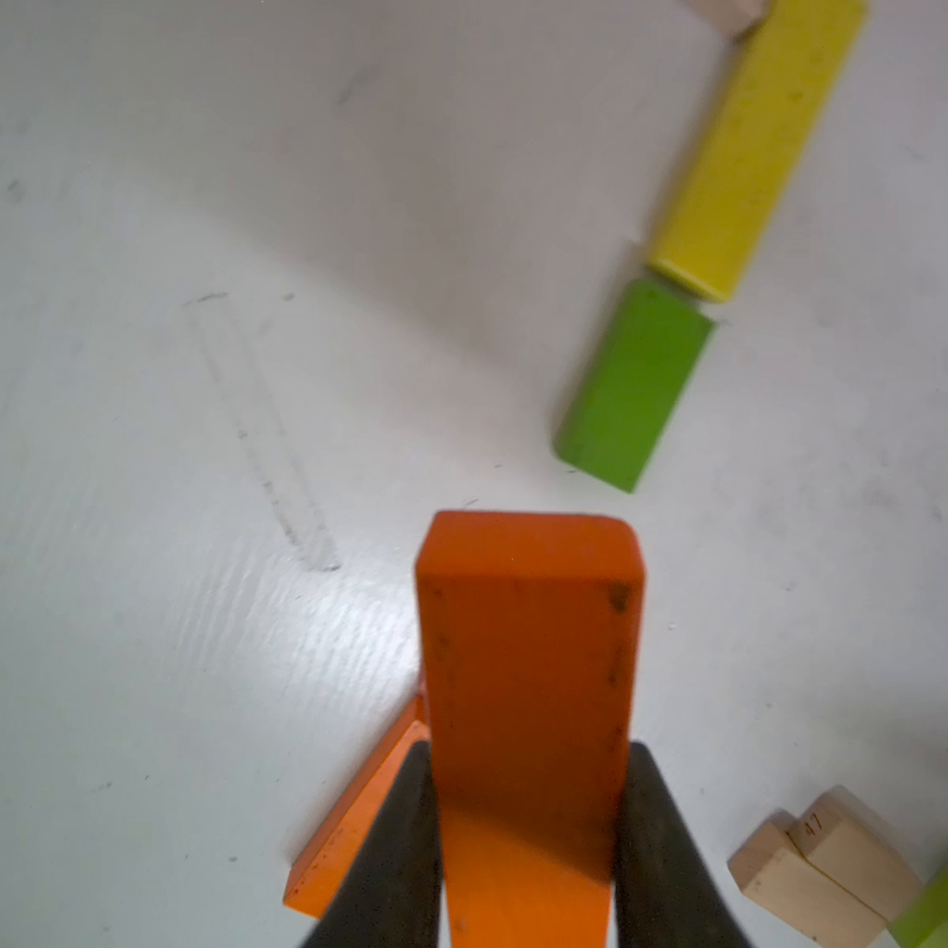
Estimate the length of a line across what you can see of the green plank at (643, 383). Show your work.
Real size ~ 3.1 cm
Edge pixels: (592, 358), (678, 401)
Size in the image = sqrt((678 - 592)**2 + (401 - 358)**2) = 96 px
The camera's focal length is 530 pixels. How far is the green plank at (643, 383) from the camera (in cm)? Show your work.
Distance = focal length * real size / size in the image = 530 * 3.1 / 96 = 17.1 cm
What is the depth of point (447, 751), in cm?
7.5
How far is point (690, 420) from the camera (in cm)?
19.1
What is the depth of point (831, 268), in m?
0.185
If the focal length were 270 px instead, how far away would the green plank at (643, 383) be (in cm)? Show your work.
Distance = focal length * real size / size in the image = 270 * 3.1 / 96 = 8.7 cm
